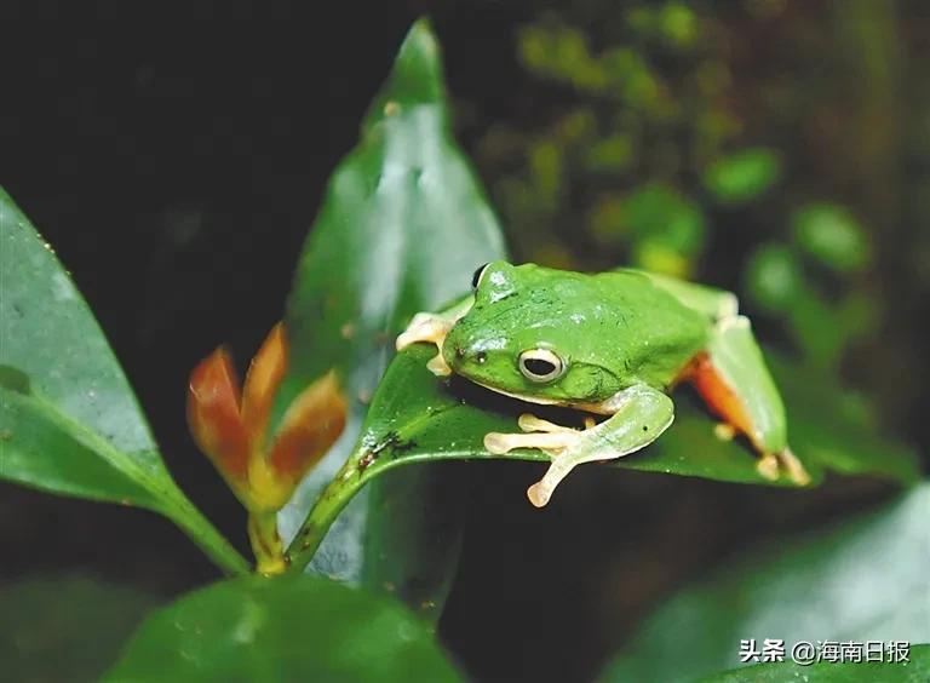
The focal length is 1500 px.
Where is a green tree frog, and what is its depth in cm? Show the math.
Pixel: (607, 360)
Edges: (411, 323), (781, 400)
Size in pixels = √((781 − 411)² + (400 − 323)²) = 378 px
Real size ≈ 4.7 cm
Depth = focal length × real size / size in pixels = 1500 × 4.7 / 378 = 18.7 cm
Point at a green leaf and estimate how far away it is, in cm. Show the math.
Pixel: (681, 451)
Edges: (356, 446), (908, 451)
Size in pixels = √((908 − 356)² + (451 − 446)²) = 552 px
Real size ≈ 6.2 cm
Depth = focal length × real size / size in pixels = 1500 × 6.2 / 552 = 16.8 cm
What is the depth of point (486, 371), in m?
0.176
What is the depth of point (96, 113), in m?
0.215
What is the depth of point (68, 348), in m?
0.161
